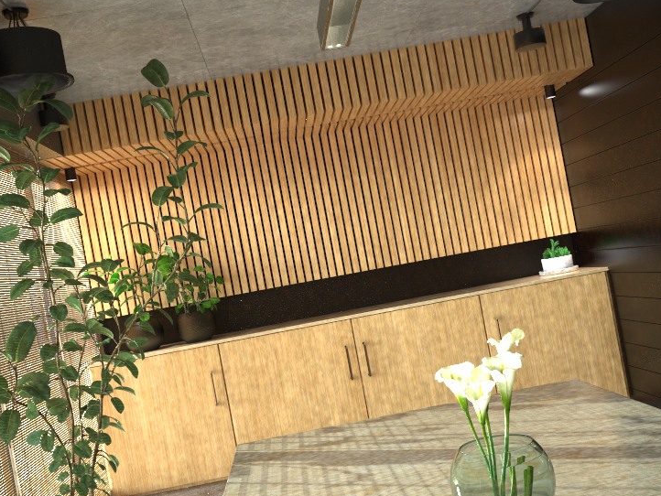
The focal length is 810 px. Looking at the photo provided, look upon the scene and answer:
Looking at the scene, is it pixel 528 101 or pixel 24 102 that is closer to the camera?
pixel 24 102

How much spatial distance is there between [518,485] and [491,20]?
5241mm

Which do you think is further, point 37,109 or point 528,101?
point 528,101

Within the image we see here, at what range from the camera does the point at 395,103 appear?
7224mm

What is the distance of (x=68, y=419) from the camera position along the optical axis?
6431 mm

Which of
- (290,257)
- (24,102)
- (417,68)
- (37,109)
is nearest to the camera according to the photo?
(24,102)

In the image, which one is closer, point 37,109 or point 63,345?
point 63,345

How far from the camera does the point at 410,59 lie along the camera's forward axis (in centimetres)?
705

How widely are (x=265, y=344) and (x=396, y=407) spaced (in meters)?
1.35

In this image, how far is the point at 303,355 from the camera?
24.4ft

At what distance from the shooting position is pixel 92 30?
5.18 metres

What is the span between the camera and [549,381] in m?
7.56

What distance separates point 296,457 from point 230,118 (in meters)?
3.93

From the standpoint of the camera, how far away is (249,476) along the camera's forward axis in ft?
11.4

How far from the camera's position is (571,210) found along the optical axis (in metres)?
8.24

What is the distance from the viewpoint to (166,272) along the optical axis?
7647 mm

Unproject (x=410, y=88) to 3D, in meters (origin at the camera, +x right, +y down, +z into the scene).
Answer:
(0.69, -1.38, 7.04)

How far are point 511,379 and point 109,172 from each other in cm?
643

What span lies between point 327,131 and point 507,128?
183 centimetres

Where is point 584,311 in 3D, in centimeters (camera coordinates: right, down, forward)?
(238, 60, 760)

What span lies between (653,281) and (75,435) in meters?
4.73

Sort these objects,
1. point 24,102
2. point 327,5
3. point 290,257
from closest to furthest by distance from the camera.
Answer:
point 327,5 → point 24,102 → point 290,257

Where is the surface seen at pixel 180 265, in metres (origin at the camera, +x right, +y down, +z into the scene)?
(-1.48, 0.18, 8.00)
